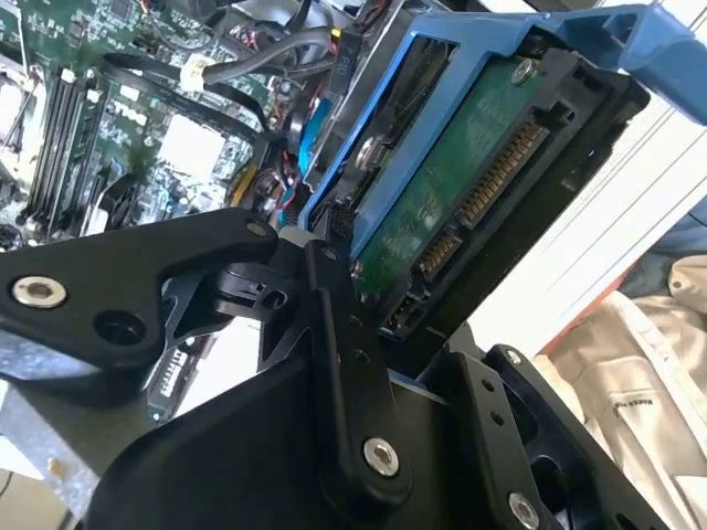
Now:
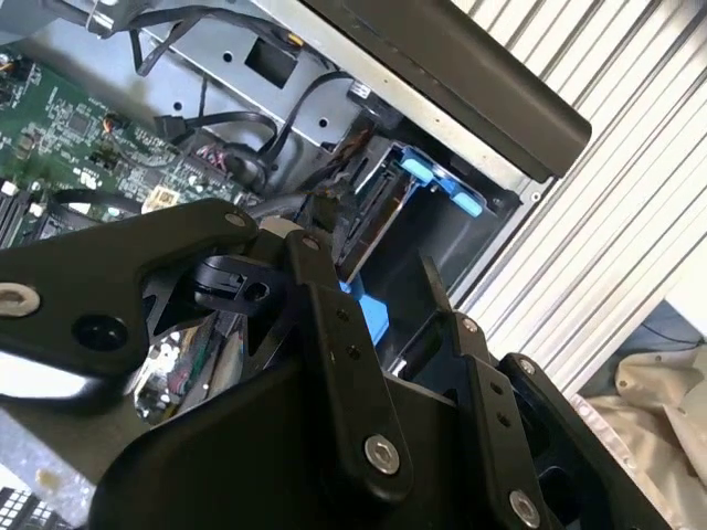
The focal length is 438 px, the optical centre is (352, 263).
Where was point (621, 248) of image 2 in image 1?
[676, 126]
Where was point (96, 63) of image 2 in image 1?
out of view
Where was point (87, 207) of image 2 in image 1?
[137, 92]
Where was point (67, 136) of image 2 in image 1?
[111, 21]
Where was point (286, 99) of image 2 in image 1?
out of view
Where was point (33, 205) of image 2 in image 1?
[90, 92]
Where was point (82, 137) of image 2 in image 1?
[124, 22]
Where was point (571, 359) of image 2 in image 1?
[611, 246]
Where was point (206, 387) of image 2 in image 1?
hidden
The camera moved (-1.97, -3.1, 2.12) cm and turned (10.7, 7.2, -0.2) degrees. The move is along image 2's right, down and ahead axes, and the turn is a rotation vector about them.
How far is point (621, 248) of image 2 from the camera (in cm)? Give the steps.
In image 1: (676, 126)
Lens distortion: small
With the camera's turn undone = (676, 126) rotated by (-10.7, -7.2, 0.2) degrees = (588, 220)
Disparity in x = 588 - 621 = -33 px
Pixels from centre = 588 - 352 = 236 px
Depth = (focal length * move right - pixels from centre * move ahead) / disparity = (438 * (-1.97) - 236 * 2.12) / (-33) = (-862.86 - 500.32) / (-33) = -1363.18 / (-33) = 41.3 cm
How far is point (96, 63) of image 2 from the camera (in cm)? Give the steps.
In image 1: out of view, so can't triangulate
Depth: about 30.3 cm
